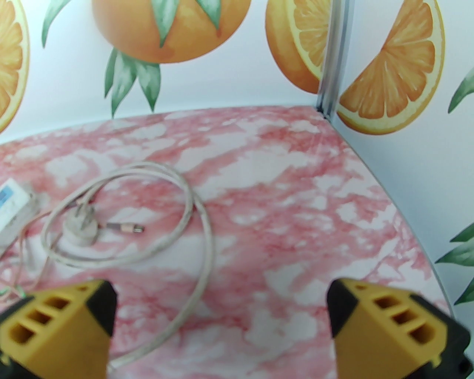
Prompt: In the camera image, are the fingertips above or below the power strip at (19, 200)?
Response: In the camera image, the fingertips are below the power strip at (19, 200).

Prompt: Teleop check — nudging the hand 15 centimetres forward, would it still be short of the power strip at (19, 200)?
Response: no

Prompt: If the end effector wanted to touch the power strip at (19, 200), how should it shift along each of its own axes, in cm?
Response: It's 23.7 centimetres left, 3.2 centimetres down and 11.6 centimetres forward in the gripper's frame.

